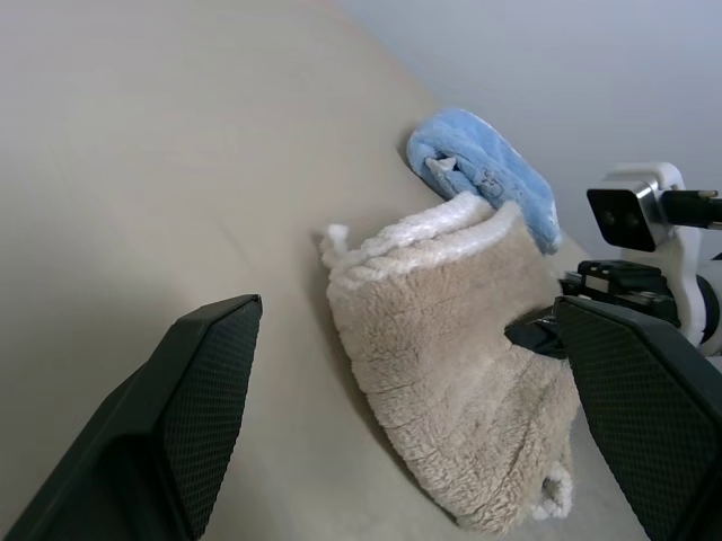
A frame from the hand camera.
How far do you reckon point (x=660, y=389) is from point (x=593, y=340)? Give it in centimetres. approximately 2.1 cm
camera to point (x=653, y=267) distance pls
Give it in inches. approximately 9.5 in
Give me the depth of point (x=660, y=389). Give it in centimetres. approximately 6.7 cm
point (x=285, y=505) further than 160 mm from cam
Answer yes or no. no
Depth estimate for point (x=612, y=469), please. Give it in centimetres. approximately 8.0 cm
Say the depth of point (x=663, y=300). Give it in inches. approximately 8.9 in
